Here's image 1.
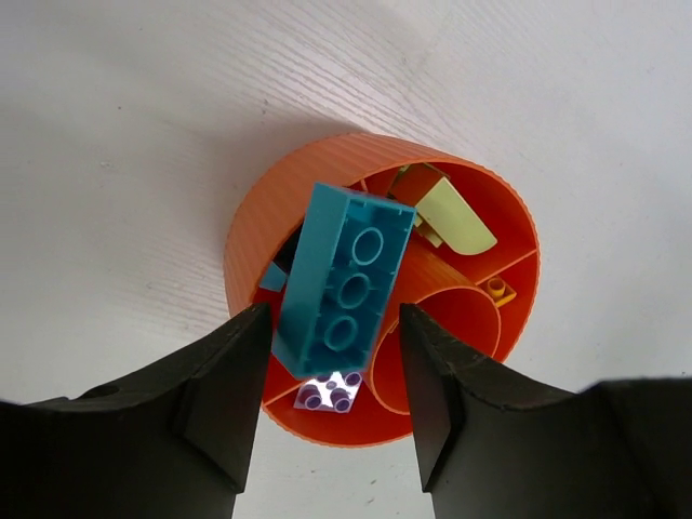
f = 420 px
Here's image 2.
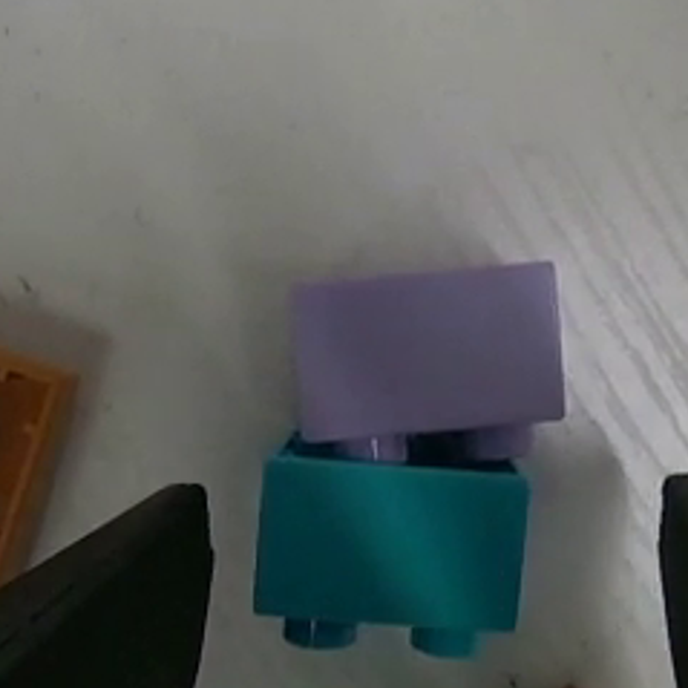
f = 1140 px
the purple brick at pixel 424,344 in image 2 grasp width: 1.9 centimeters
